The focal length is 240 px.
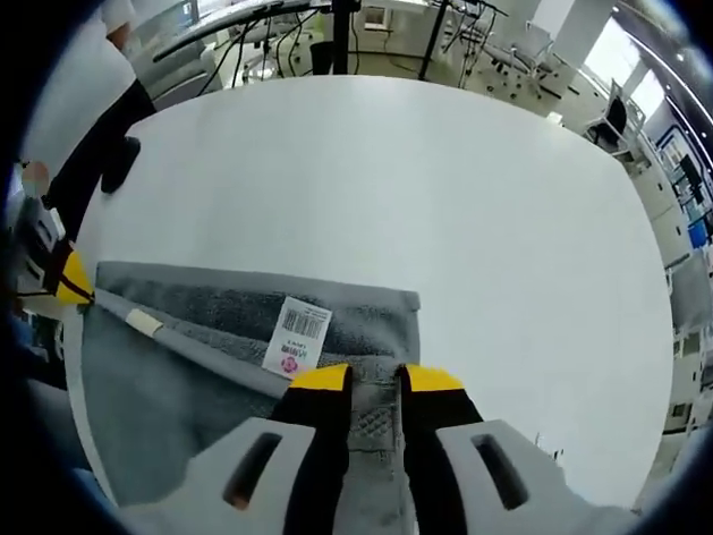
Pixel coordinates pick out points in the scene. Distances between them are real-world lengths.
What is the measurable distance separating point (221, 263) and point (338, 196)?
106 mm

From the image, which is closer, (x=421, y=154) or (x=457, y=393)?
(x=457, y=393)

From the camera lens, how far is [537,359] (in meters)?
0.147

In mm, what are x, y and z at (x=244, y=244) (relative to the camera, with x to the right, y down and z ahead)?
(-86, -17, 167)

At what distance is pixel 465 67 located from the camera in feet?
5.389

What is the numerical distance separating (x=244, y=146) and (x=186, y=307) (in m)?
0.163

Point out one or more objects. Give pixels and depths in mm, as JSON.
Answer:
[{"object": "tag", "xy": [296, 336], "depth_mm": 144}]

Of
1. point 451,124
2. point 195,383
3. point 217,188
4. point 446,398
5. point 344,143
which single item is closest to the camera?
point 446,398

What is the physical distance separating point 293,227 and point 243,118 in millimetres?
174

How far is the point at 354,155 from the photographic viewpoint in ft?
0.655

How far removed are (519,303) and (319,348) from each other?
0.161m

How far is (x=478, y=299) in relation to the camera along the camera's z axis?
163mm

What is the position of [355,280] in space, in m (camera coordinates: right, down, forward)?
(-0.001, 0.009, 0.163)

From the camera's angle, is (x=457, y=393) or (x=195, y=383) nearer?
(x=457, y=393)

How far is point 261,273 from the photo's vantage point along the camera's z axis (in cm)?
16.0

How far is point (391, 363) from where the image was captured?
0.141 metres

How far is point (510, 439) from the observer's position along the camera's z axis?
0.045 meters

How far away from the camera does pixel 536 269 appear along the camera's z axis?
17.3cm
